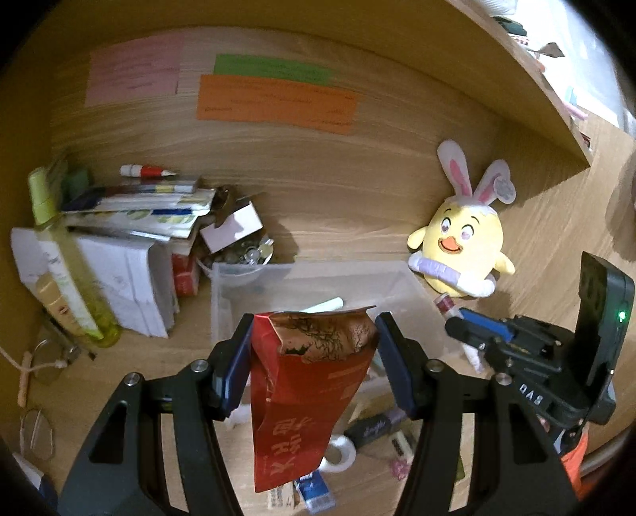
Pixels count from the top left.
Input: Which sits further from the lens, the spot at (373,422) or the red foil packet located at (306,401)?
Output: The spot at (373,422).
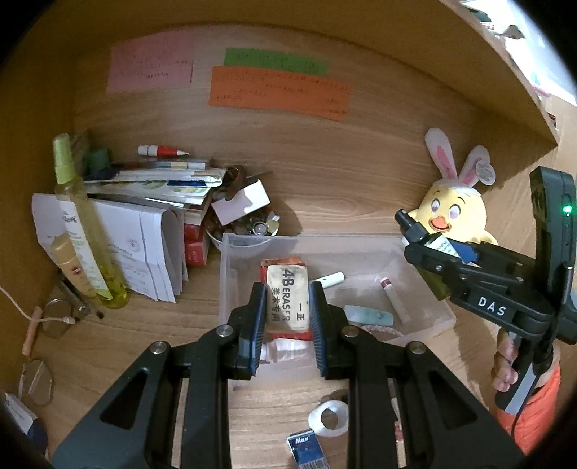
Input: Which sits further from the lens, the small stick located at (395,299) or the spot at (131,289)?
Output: The small stick located at (395,299).
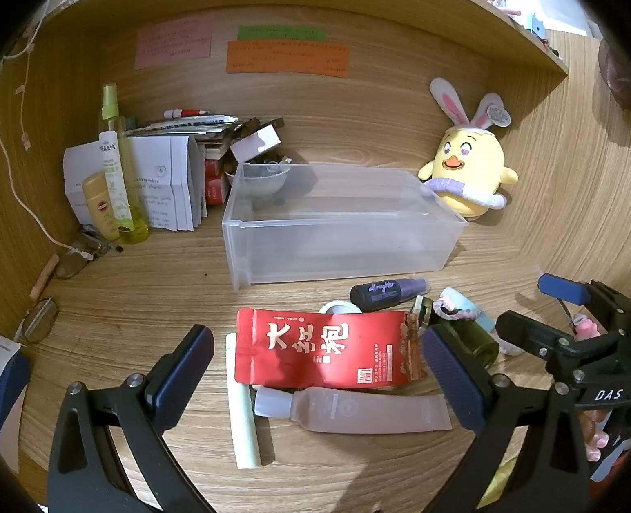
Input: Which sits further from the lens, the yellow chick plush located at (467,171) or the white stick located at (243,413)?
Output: The yellow chick plush.
